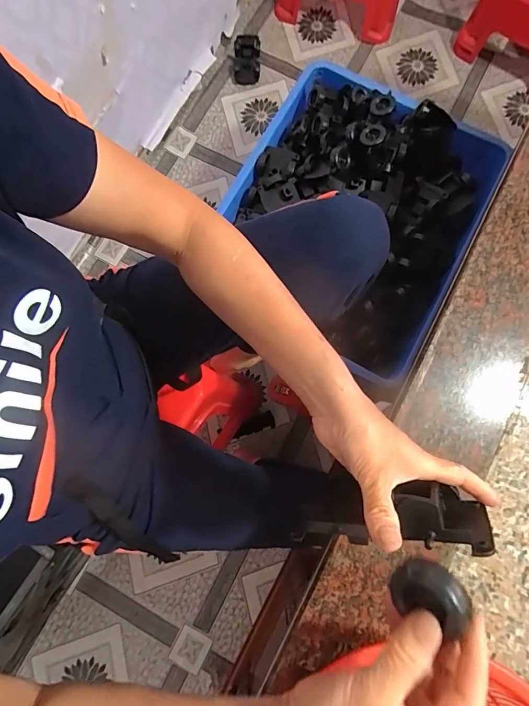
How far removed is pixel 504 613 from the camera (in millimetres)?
401

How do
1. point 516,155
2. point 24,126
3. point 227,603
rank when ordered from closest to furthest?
point 24,126 → point 516,155 → point 227,603

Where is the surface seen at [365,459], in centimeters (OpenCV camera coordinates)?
(7.4, 7.8, 28.7)

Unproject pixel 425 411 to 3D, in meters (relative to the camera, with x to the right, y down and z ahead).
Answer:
(0.182, 0.066, 0.443)

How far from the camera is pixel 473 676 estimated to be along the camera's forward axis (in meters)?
0.217

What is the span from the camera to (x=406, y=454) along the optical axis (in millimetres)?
300

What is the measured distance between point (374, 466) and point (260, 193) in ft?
2.218

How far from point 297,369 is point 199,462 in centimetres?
30.4

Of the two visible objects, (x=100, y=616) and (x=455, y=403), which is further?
(x=100, y=616)

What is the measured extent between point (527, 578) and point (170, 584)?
84.6cm

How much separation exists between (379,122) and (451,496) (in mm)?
681

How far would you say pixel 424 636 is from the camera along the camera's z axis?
23.0cm

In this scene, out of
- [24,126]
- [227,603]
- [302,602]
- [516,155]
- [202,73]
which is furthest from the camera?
[202,73]

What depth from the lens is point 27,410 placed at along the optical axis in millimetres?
252

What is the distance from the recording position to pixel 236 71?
50.04 inches

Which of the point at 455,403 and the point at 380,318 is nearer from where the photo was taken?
the point at 455,403

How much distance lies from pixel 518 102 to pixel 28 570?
1811 millimetres

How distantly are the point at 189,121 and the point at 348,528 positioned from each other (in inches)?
51.48

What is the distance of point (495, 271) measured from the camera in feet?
1.558

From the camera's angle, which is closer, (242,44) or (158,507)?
(158,507)

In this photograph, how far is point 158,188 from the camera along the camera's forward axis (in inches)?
12.57

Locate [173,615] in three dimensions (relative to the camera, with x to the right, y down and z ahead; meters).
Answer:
(-0.226, 0.648, 0.967)

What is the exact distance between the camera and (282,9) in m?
1.338
